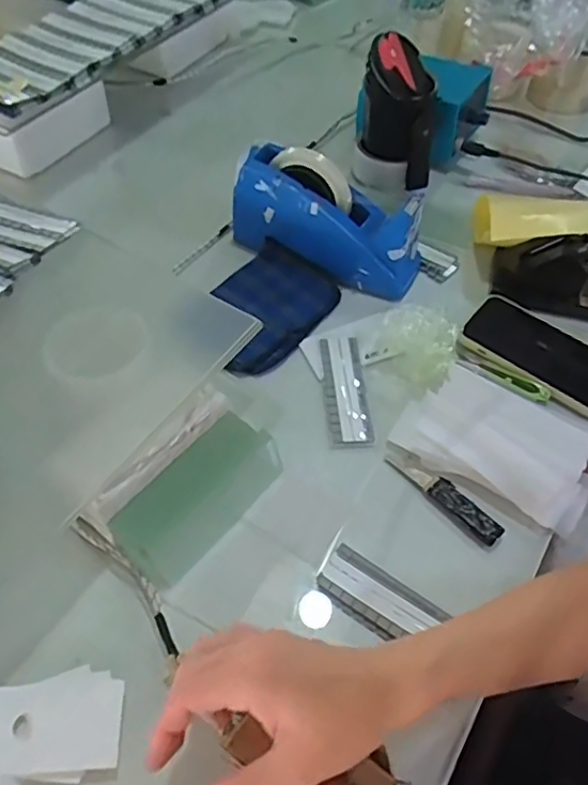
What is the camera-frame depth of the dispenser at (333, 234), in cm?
68.2
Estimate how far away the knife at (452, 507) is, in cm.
54.2
